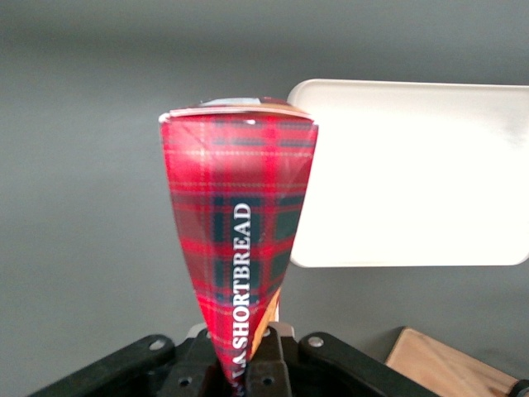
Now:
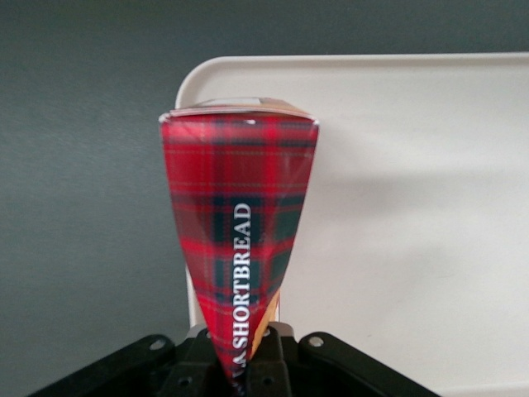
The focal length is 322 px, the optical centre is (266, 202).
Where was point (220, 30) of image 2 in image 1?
[314, 64]
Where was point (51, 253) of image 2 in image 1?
hidden
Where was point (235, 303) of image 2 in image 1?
moved
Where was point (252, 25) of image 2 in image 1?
[329, 62]
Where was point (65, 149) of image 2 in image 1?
hidden
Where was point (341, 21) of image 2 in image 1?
[373, 63]
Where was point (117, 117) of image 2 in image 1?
hidden
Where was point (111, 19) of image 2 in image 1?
[262, 56]
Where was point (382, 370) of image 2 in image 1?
on the gripper
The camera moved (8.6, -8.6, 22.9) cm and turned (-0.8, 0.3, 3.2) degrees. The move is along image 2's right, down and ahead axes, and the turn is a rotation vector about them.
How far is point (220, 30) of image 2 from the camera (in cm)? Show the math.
Same point in image 1: (314, 64)
Lens distortion: small
With the camera's turn undone = (314, 64) rotated by (0.8, -0.3, -3.2) degrees = (305, 56)
Shift in x = 305 - 220 = 85 px
Pixels from centre = 305 - 266 = 39 px
Depth = (focal length × move right - pixels from centre × move ahead) / shift = (322 × 8.6 - 39 × 22.9) / 85 = (2769.2 - 893.1) / 85 = 1876.1 / 85 = 22.1 cm
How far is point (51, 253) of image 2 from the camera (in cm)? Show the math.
Same point in image 1: hidden, so can't triangulate
Depth by eye ≈ 23.3 cm
